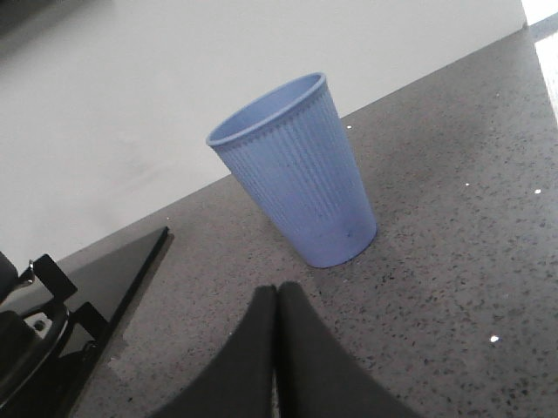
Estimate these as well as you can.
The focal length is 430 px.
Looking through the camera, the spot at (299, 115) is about 22.4 cm away.
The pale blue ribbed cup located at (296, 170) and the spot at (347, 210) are 4.4 cm apart.
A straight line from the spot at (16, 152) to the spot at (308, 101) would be 50.9 cm long.
